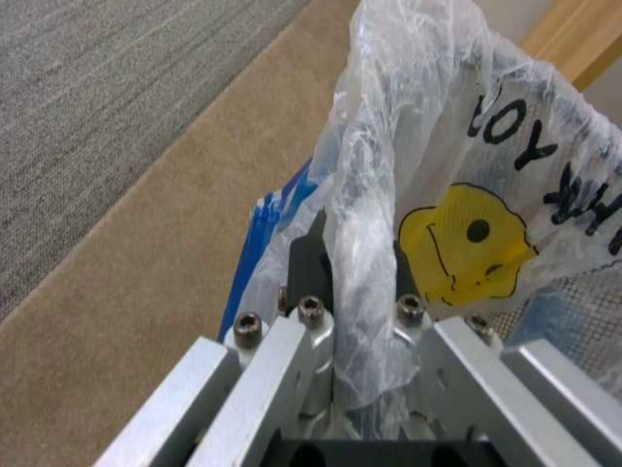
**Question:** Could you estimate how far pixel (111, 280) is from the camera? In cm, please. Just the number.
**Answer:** 45.2

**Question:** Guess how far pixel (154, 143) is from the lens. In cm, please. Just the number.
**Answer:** 56.6

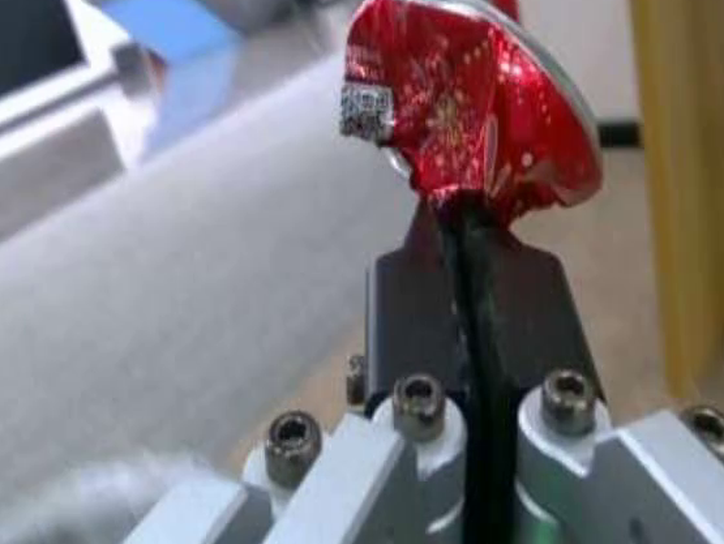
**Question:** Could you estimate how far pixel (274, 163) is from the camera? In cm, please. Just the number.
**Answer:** 231.6

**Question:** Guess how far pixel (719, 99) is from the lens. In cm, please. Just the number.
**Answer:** 74.8

